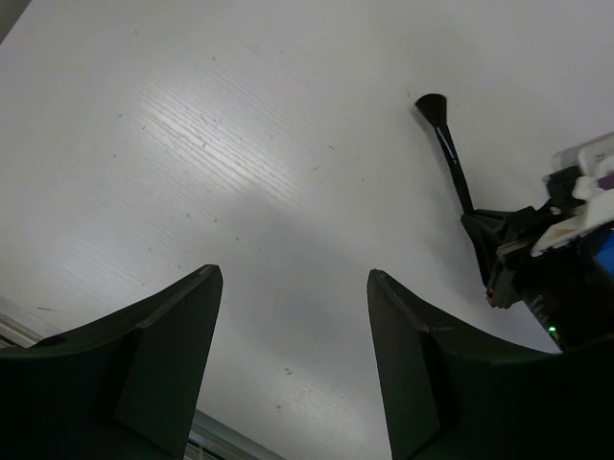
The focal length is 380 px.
<question>What distance separates the point at (116, 445) from the camera? [centimeters] A rough figure will do. Answer in JSON.</question>
<answer>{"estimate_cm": 8}</answer>
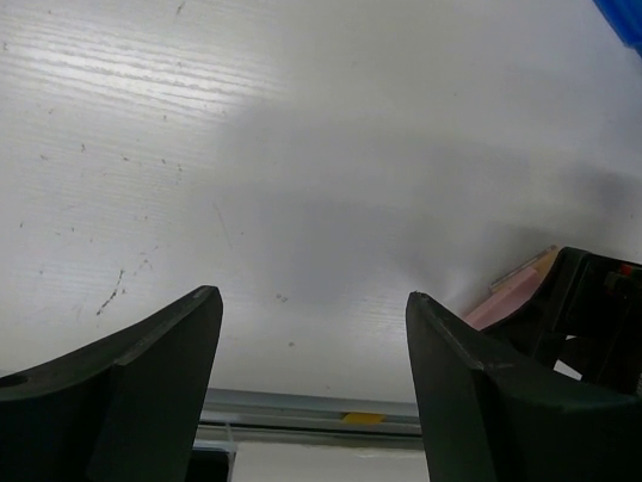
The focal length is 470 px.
<question>What distance separates the point at (372, 39) from the camera? [centimeters] A rough figure will do. Answer in JSON.</question>
<answer>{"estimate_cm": 32}</answer>
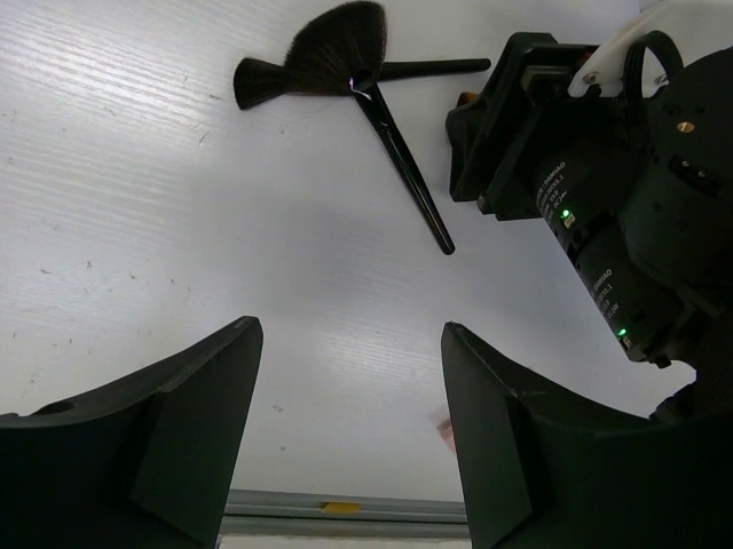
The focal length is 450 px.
<question>What distance separates the point at (304, 95) from the camera? [centimeters] A rough figure will do. Answer in JSON.</question>
<answer>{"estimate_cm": 29}</answer>
